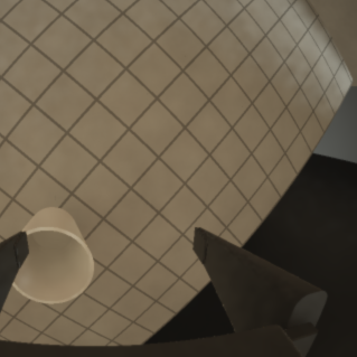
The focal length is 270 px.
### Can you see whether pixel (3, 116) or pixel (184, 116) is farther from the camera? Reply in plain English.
It would be pixel (184, 116).

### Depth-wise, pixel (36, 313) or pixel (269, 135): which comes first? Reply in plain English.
Pixel (36, 313), I think.

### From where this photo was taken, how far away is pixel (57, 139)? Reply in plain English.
Looks like 25.9cm.

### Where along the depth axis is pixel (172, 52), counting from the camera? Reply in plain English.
It's about 29.1cm away.

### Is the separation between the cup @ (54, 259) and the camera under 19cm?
No

